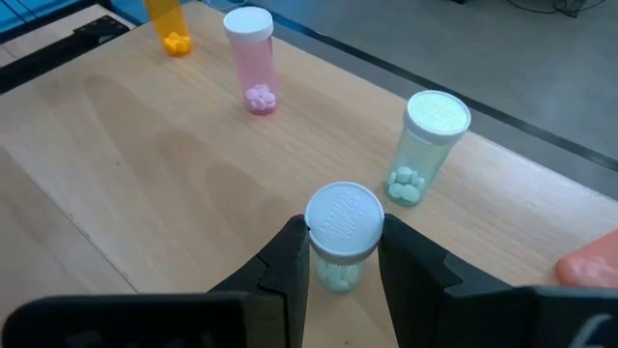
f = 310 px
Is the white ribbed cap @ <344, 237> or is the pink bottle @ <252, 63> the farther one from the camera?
pink bottle
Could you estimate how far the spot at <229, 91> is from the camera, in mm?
227
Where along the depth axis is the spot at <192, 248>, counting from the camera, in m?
0.159
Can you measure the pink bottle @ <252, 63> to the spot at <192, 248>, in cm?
10.9
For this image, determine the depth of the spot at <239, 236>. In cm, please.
16.3
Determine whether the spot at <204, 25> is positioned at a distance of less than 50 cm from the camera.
Yep
